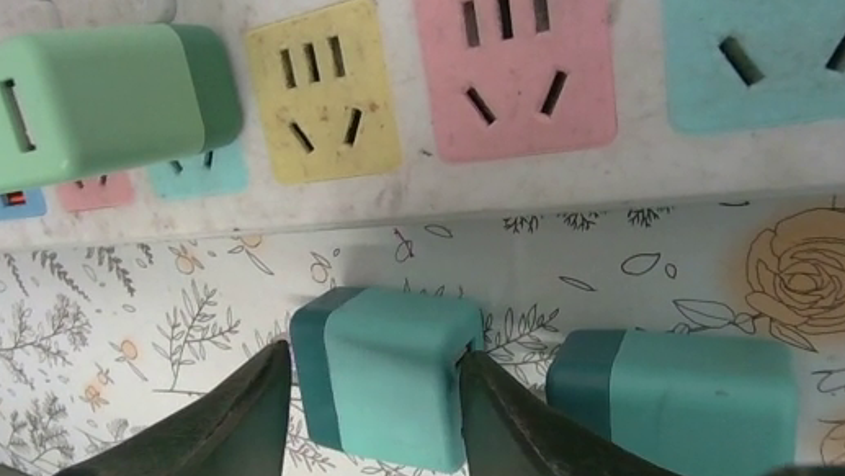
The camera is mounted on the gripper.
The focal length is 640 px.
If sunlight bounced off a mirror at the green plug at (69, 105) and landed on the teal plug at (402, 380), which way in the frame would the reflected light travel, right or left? Right
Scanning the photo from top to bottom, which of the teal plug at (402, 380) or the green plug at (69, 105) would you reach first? The green plug
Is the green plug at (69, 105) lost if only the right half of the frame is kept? Yes
